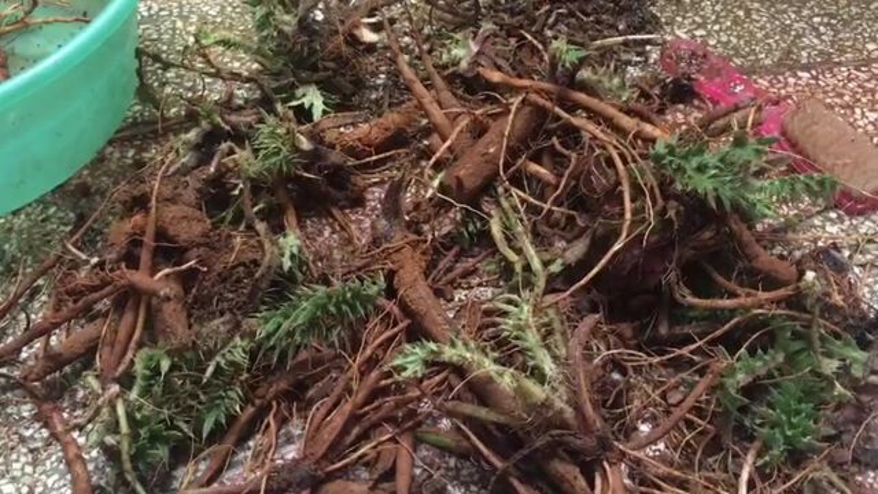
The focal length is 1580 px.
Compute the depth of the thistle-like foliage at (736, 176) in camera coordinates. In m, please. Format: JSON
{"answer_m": 1.38}
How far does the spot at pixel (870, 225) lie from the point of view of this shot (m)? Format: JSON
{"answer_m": 1.58}
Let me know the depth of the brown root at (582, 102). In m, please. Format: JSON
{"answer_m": 1.52}
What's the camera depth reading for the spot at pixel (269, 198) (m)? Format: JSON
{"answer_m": 1.52}
